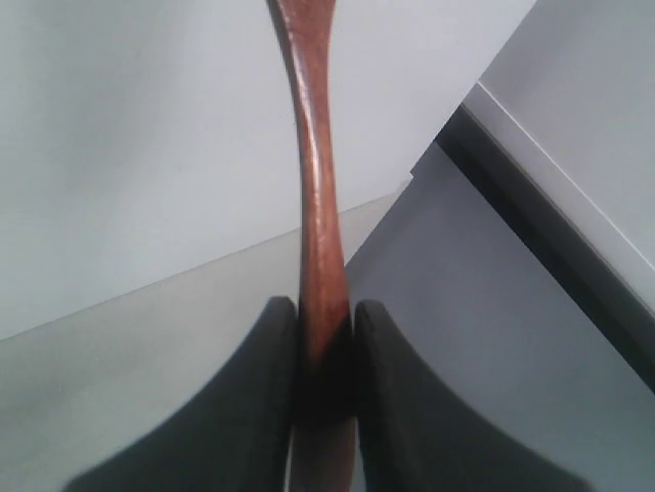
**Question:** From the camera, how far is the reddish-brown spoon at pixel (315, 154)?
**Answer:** The range from the camera to the reddish-brown spoon at pixel (315, 154) is 109 mm.

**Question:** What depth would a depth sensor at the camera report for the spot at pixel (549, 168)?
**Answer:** The z-distance from the camera to the spot at pixel (549, 168) is 966 mm.

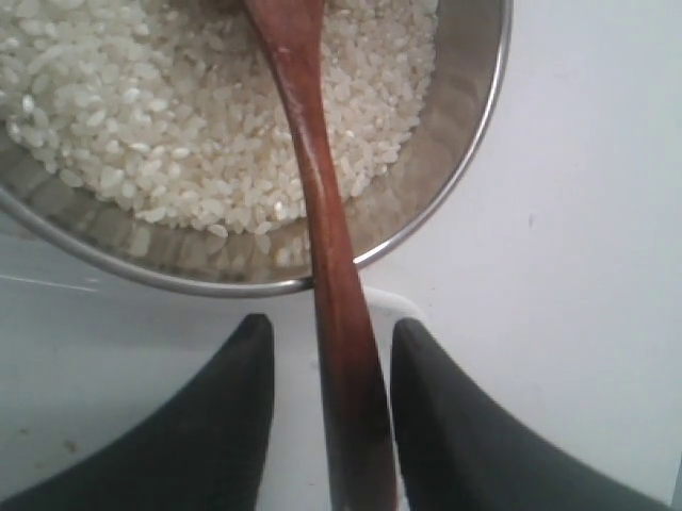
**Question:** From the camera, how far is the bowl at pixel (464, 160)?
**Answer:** The range from the camera to the bowl at pixel (464, 160) is 149 mm.

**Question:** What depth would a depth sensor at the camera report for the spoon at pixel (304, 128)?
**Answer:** The z-distance from the camera to the spoon at pixel (304, 128) is 107 mm.

